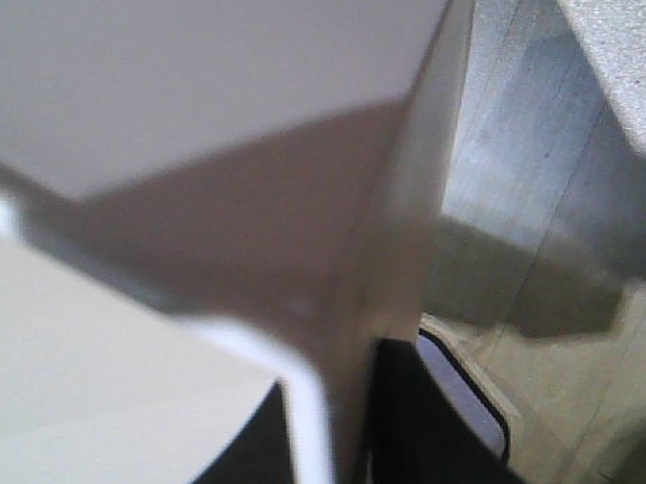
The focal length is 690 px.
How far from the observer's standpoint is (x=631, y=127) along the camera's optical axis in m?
0.62

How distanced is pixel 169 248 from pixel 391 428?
36mm

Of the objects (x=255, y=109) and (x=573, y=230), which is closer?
(x=255, y=109)

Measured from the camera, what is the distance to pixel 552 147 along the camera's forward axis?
0.65 metres

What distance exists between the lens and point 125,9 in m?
0.11

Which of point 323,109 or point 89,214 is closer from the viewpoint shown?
point 89,214

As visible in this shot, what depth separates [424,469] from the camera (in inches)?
3.07

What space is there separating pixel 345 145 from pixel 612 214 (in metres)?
0.60

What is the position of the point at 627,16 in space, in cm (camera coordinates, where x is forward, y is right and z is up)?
(60.5, 27.0, 20.1)

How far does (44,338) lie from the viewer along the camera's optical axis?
0.31 m

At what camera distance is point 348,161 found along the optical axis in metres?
0.10

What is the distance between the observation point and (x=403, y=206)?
0.13 metres

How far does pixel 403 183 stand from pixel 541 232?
1.877 feet

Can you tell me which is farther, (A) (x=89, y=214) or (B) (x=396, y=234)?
(B) (x=396, y=234)

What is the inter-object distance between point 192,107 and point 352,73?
0.092 feet

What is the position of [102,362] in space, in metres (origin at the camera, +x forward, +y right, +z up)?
(0.303, -0.093, -0.051)

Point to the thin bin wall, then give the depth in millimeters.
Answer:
[179, 69], 104 millimeters

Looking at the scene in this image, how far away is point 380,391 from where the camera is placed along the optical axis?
0.10m
